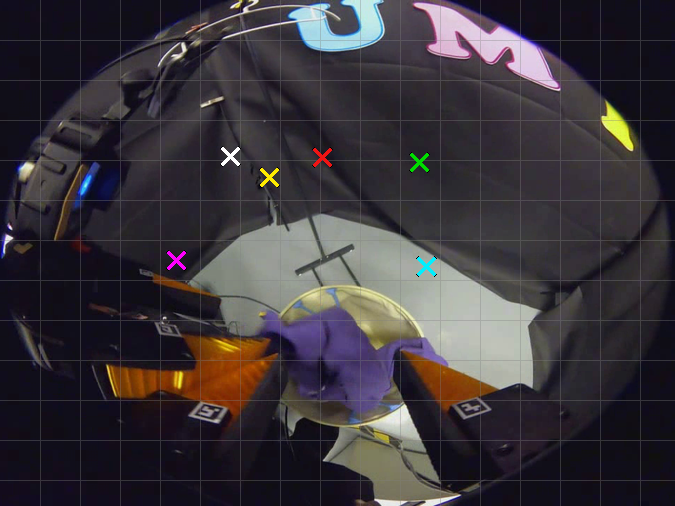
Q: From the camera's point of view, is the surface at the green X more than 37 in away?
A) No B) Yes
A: A
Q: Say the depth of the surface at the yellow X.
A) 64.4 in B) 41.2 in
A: B
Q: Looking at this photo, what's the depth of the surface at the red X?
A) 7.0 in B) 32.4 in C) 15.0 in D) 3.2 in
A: B
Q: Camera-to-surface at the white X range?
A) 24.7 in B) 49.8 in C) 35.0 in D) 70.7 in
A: C
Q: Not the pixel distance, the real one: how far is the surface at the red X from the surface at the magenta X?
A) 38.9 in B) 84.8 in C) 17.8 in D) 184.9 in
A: A
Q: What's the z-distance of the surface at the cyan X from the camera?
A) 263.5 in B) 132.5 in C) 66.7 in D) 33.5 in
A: D
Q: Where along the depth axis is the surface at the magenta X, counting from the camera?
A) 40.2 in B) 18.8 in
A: A
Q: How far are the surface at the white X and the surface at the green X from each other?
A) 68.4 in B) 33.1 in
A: B
